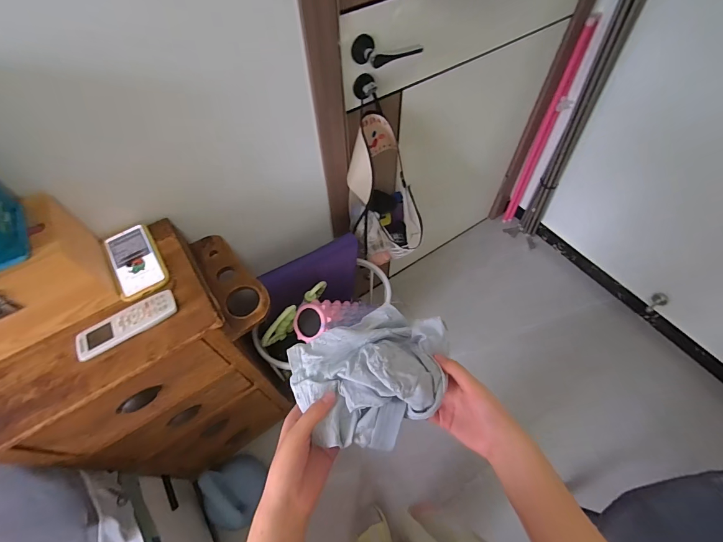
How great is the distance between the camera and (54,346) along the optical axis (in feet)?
1.93

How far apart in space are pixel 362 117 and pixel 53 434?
33.91 inches

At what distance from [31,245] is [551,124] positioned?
1605 mm

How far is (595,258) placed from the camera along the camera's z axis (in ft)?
5.13

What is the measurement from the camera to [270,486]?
324mm

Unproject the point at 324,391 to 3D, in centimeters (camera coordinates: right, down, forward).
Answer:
(-3.9, 12.9, 36.9)

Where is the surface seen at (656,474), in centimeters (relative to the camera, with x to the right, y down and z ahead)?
(128.0, 88.2, 150.0)

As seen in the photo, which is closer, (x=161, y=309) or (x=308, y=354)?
(x=308, y=354)

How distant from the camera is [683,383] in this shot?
4.898 ft

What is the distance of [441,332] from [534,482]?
16.9cm

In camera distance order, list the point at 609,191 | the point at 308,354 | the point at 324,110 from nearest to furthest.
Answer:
1. the point at 308,354
2. the point at 324,110
3. the point at 609,191

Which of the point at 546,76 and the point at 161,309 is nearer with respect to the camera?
the point at 161,309

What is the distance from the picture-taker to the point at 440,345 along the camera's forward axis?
1.264 ft

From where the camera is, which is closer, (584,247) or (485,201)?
(584,247)

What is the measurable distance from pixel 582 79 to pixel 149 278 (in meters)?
1.47

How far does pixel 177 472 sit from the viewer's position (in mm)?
1010

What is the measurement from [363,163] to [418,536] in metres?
0.78

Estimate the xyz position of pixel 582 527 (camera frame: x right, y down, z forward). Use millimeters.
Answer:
(205, 238, 321)

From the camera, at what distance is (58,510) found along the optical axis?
64.8 cm

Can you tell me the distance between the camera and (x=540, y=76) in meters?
1.25

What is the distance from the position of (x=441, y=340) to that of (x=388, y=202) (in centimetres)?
77.6

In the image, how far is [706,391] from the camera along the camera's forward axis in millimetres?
1411

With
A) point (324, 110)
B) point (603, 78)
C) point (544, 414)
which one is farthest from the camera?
point (544, 414)
